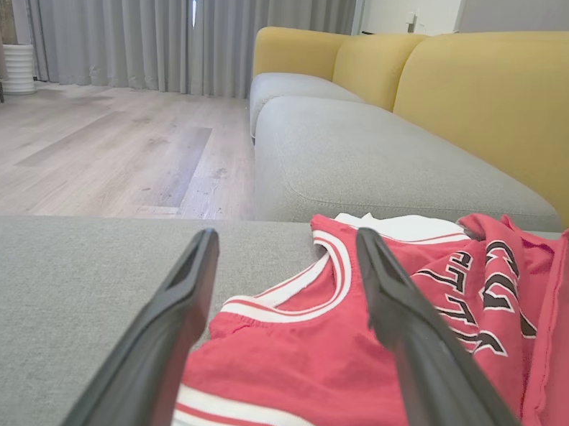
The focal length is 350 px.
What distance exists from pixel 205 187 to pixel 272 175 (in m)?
0.720

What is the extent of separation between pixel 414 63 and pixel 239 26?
2.300m

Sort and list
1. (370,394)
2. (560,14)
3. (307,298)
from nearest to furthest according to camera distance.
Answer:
1. (370,394)
2. (307,298)
3. (560,14)

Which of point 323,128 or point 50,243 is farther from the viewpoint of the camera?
point 323,128

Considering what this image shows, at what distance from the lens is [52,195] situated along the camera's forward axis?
46.80 inches

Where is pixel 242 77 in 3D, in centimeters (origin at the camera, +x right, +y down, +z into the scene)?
(-39.8, -130.7, 338.9)

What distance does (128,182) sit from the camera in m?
1.365

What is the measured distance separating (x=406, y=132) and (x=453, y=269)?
80.0 centimetres

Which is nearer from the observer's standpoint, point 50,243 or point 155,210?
point 50,243

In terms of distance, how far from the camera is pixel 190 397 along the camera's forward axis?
176 mm

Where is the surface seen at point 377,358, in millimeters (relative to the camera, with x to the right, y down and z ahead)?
(55, 86, 208)

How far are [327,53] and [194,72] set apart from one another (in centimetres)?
141.1

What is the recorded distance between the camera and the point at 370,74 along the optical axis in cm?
183.1

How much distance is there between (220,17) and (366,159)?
3057 mm

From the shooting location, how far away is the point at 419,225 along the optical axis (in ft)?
1.330

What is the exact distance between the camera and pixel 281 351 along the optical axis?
8.04 inches

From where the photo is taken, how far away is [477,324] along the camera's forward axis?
255 mm

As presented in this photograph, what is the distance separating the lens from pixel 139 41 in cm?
316.8

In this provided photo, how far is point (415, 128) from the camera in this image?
1.137m

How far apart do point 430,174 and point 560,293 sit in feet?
1.469

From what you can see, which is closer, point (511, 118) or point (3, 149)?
point (511, 118)

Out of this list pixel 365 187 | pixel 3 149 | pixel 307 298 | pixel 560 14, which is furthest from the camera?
pixel 3 149

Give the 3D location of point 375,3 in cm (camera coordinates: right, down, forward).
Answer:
(70.7, -163.5, 269.7)
